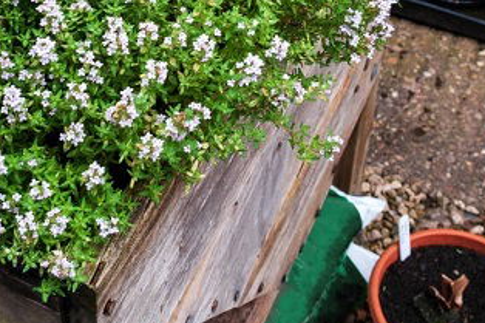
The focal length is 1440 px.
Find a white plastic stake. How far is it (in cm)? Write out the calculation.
Location: (403, 238)
Opposite edges: (403, 260), (405, 214)
Size in pixels = √((405 − 403)² + (260 − 214)²) = 46 px
True size ≈ 5.8 cm
Depth = focal length × true size / size in pixels = 1440 × 5.8 / 46 = 181.6 cm
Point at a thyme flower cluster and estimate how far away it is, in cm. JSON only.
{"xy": [128, 17], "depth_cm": 119.2}
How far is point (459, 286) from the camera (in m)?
1.74
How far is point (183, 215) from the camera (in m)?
1.19
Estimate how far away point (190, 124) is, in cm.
111.9
